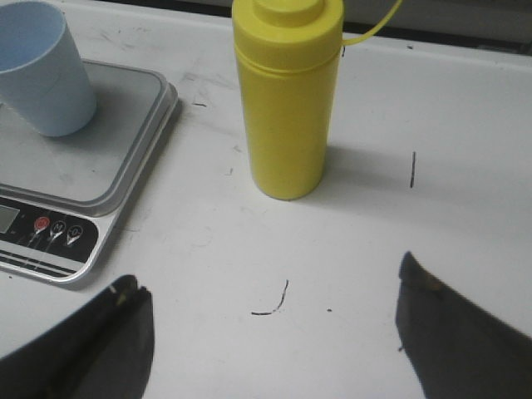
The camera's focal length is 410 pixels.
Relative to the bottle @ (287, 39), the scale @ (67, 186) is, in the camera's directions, 16 centimetres left, 7 centimetres down and 11 centimetres forward.
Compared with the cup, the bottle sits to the right in the photo.
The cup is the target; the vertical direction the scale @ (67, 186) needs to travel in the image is up.
